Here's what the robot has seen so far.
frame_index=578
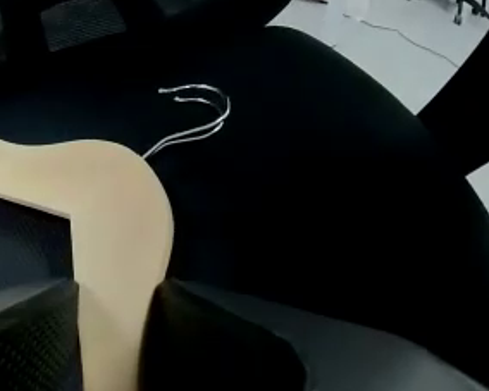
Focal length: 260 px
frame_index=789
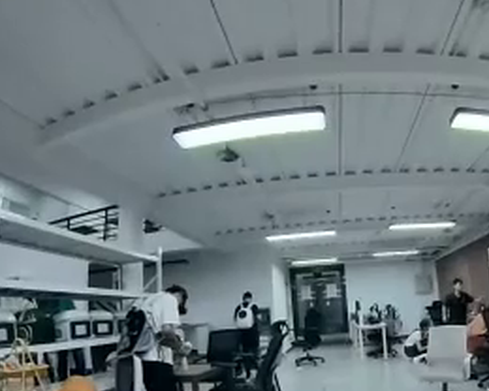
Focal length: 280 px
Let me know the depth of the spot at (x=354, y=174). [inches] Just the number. 147.0
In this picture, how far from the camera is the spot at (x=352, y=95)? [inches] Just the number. 96.2
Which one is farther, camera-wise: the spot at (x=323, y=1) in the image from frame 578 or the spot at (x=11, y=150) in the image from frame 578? spot at (x=323, y=1) in the image from frame 578
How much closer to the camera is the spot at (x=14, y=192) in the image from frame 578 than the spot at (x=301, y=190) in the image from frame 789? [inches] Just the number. 152.2
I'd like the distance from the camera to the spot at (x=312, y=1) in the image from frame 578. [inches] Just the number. 41.1
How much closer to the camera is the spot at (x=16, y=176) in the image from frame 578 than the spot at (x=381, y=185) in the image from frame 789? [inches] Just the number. 138.1
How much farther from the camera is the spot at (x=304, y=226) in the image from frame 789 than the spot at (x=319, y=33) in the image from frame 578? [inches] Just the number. 160.8
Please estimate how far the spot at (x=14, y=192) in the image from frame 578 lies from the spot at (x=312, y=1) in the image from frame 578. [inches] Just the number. 52.9
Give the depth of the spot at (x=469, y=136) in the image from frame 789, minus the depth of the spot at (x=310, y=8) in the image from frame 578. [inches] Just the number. 60.2
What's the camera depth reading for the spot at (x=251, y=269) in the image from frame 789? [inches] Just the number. 210.1
